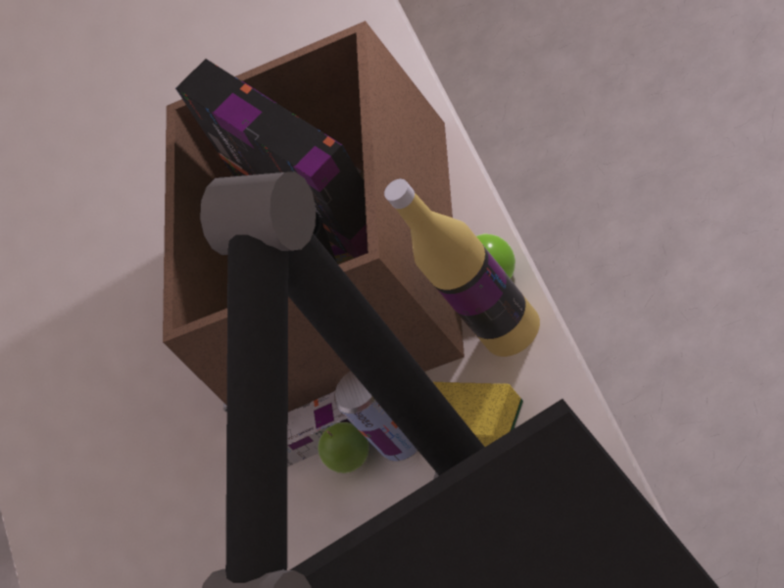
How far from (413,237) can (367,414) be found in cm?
21.9

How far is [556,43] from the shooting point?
13.798ft

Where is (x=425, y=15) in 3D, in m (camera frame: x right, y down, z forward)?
(0.060, -0.497, 4.413)

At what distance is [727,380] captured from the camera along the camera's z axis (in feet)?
11.886

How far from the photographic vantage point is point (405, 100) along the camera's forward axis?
3.194m

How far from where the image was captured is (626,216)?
3904 millimetres

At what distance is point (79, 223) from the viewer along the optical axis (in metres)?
3.570

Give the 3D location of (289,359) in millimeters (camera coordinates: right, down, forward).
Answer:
(-126, 80, 3043)

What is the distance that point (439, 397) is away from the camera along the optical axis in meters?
2.677

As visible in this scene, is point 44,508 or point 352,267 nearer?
point 352,267

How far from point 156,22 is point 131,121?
19.2 cm

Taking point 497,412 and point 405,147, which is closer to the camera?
point 497,412

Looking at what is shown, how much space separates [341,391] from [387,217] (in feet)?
0.714

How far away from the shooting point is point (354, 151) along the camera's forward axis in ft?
10.915

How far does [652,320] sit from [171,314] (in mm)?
987

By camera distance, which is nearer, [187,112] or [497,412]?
[497,412]

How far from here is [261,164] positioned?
10.159ft
